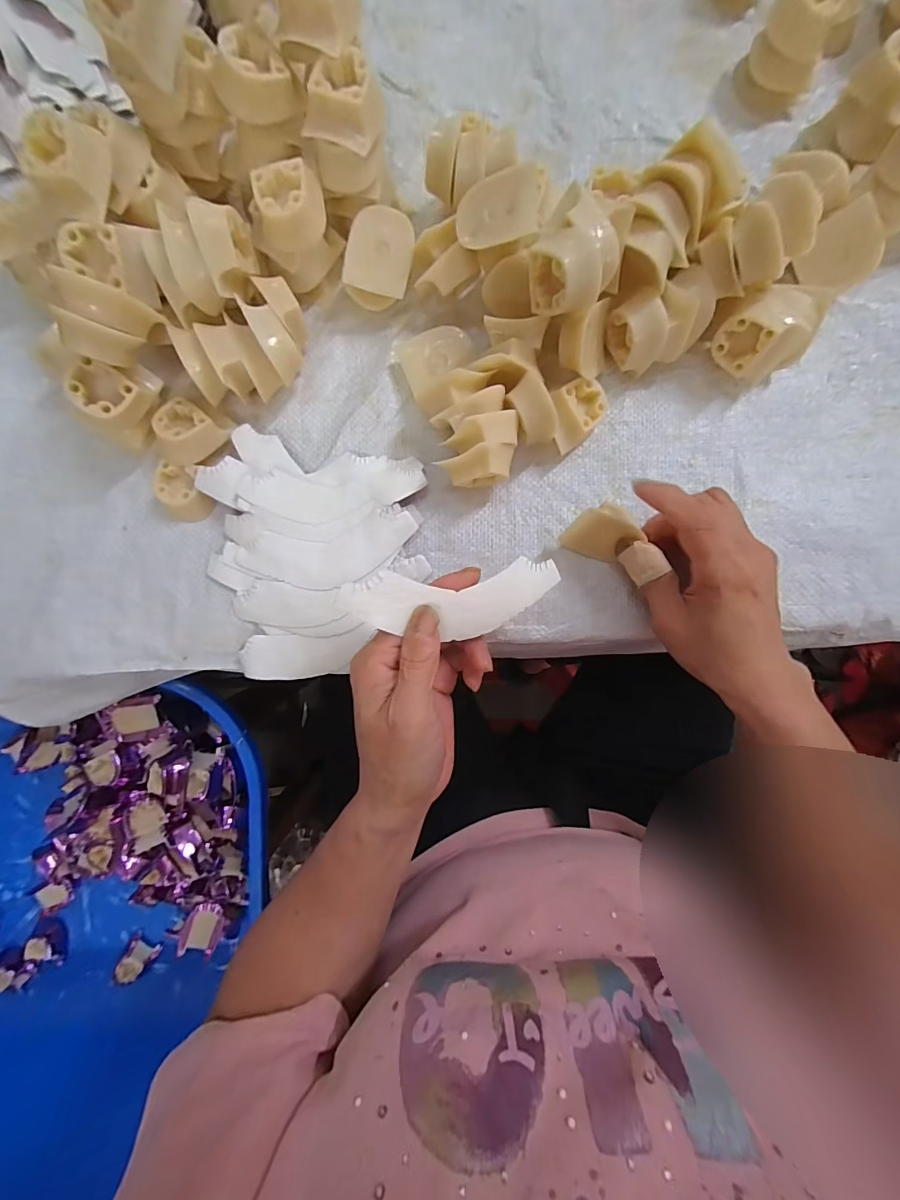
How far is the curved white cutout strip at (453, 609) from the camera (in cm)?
22.2
